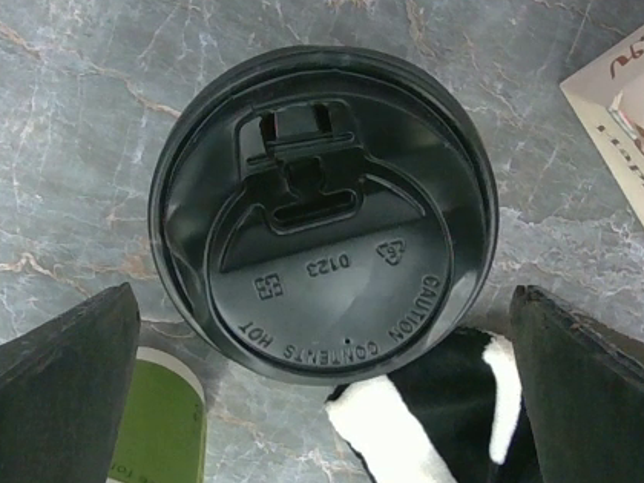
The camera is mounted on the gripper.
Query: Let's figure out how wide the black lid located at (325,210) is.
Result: It's about 0.084 metres across.
